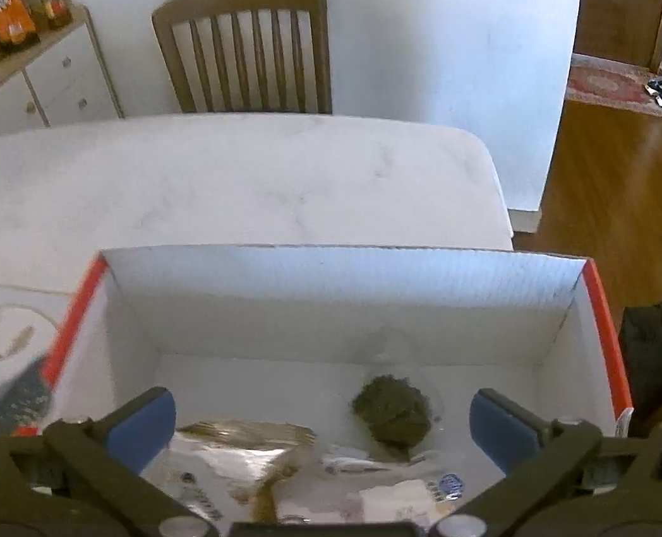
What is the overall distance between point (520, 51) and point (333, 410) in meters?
1.058

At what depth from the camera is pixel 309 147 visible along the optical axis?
49.6cm

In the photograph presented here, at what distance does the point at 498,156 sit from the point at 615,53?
185.8 cm

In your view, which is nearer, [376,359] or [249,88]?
[376,359]

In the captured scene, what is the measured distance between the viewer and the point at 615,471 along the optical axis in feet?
0.240

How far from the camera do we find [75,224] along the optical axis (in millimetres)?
452

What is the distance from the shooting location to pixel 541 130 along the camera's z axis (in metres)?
1.157

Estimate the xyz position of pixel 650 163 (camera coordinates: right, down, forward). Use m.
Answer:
(1.376, -0.462, 1.653)

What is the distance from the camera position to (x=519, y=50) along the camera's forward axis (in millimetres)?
1006

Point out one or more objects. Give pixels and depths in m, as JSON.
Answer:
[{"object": "white cardboard box", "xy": [335, 287], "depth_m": 0.259}, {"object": "pale marble-patterned table", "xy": [222, 174], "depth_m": 0.477}, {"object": "wooden chair", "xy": [246, 48], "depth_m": 1.114}]

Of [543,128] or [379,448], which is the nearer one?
[379,448]

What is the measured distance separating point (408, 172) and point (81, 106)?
1.088 meters

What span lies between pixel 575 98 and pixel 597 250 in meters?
1.062

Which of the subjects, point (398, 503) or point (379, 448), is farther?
point (379, 448)

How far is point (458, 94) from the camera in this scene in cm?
113.0

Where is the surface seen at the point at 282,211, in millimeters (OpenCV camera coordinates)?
(-44, -53, 429)

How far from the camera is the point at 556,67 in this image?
3.316 feet

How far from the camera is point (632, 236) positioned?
1385 mm
